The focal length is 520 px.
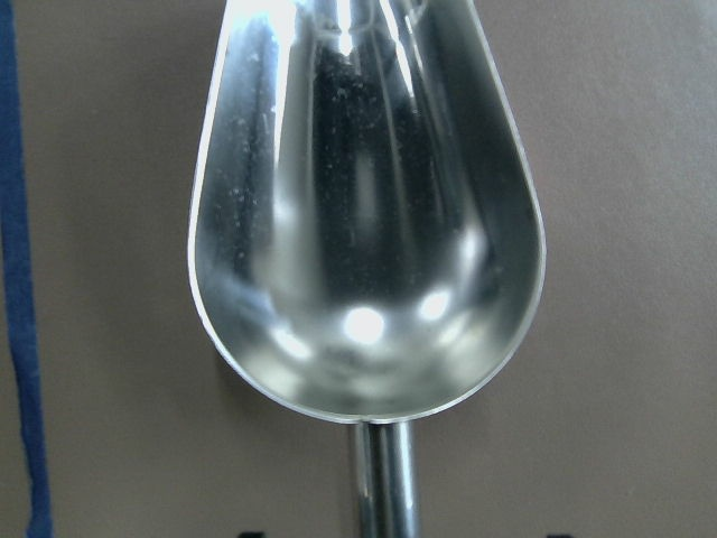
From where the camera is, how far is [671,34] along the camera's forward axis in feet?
0.620

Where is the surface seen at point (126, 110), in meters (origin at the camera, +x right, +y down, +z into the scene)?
(-0.081, -0.055, 0.180)

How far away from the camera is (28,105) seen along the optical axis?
7.02 inches

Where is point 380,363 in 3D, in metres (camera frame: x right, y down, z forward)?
(0.006, 0.028, 0.152)

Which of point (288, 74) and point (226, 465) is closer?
point (288, 74)

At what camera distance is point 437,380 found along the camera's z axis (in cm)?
14.9

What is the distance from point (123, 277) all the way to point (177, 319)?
0.024m

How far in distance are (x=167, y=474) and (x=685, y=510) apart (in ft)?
0.628

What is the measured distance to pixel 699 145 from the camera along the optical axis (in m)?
0.190

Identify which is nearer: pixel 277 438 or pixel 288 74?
pixel 288 74

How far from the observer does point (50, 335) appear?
18.0 centimetres

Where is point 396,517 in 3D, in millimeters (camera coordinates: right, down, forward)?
(12, 86, 179)

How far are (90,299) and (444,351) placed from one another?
0.123m

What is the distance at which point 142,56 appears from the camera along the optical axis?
180mm

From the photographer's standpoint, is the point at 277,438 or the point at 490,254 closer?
the point at 490,254

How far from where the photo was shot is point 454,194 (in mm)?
164

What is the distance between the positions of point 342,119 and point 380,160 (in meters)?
0.018

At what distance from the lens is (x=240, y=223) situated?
6.12 inches

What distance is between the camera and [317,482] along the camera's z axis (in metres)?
0.186

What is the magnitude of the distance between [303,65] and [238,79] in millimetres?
22

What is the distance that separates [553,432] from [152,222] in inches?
6.41
